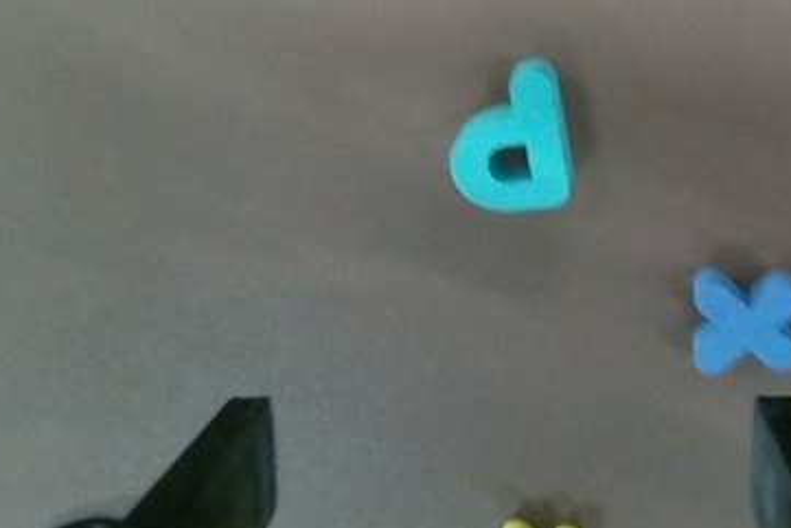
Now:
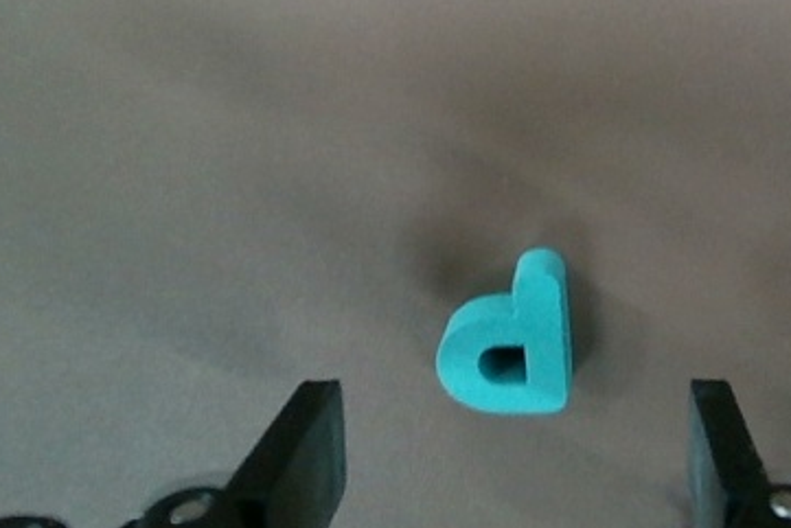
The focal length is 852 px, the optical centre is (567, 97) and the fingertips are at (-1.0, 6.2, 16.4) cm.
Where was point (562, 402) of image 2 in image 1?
[565, 196]
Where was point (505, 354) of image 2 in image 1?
[510, 155]
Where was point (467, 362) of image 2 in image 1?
[477, 165]
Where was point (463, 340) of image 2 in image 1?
[472, 145]
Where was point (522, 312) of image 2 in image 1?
[522, 116]
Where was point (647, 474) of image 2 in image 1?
[650, 263]
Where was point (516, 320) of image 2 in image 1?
[517, 124]
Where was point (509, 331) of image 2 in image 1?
[512, 134]
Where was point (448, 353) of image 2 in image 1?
[459, 158]
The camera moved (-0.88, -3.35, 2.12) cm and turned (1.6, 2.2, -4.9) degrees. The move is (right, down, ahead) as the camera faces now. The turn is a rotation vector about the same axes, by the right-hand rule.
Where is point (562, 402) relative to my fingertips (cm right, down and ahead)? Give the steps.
Match in image 1: (565, 196)
Lens distortion: small
Without the rotation = (565, 196) rotated by (-1.6, -2.2, 4.9) degrees = (523, 218)
Disparity in y = 218 - 402 = -184 px
Pixels from centre = 218 - 97 = 121 px
Depth = (focal length * move down - pixels from centre * move ahead) / disparity = (852 * (-3.35) - 121 * 2.12) / (-184) = (-2854.2 - 256.52) / (-184) = -3110.72 / (-184) = 16.9 cm
Right of the camera = (x - centre x) * depth / focal length = (562 - 567) * 16.9 / 852 = -0.1 cm
Down from the camera = (y - centre y) * depth / focal length = (402 - 97) * 16.9 / 852 = 6.0 cm
Offset = (right, down, depth) - fingertips = (-0.1, 6.0, 16.9) - (-1.0, 6.2, 16.4) = (0.9, -0.2, 0.5) cm
If I closed now, would that point be between the fingertips? yes
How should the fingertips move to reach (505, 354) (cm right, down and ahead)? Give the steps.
Match in image 1: (510, 155)
Lens distortion: small
Without the rotation = (510, 155) rotated by (-1.6, -2.2, 4.9) degrees = (471, 173)
Disparity in y = 173 - 354 = -181 px
Pixels from centre = 173 - 97 = 76 px
Depth = (focal length * move down - pixels from centre * move ahead) / disparity = (852 * (-3.35) - 76 * 2.12) / (-181) = (-2854.2 - 161.12) / (-181) = -3015.32 / (-181) = 16.7 cm
Right of the camera = (x - centre x) * depth / focal length = (505 - 567) * 16.7 / 852 = -1.2 cm
Down from the camera = (y - centre y) * depth / focal length = (354 - 97) * 16.7 / 852 = 5.0 cm
Offset = (right, down, depth) - fingertips = (-1.2, 5.0, 16.7) - (-1.0, 6.2, 16.4) = (-0.2, -1.2, 0.3) cm
If I closed now, would that point be between the fingertips? maybe
